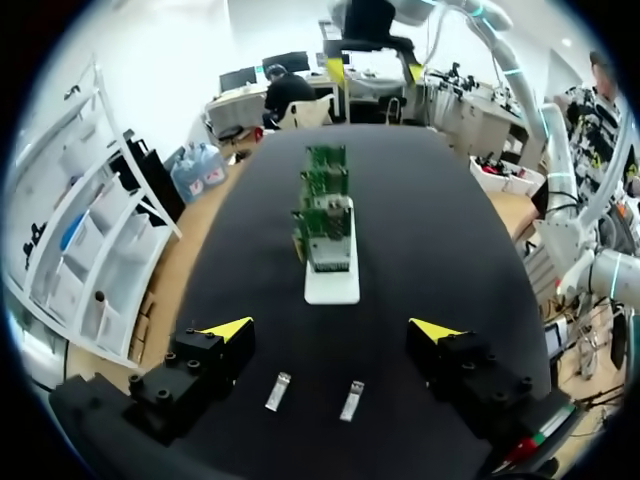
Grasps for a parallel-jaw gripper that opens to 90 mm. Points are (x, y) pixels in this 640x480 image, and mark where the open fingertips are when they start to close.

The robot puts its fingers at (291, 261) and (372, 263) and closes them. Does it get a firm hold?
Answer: No

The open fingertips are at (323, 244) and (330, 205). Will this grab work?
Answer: Yes

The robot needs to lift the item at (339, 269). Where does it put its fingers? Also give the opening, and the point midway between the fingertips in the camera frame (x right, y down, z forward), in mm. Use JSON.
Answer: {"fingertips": [[282, 224], [362, 223]], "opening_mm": 86, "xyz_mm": [-9, -22, 222]}

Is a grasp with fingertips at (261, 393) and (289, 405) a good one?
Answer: Yes

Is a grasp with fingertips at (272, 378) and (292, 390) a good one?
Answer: Yes

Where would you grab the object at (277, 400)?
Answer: [[266, 385], [291, 397]]

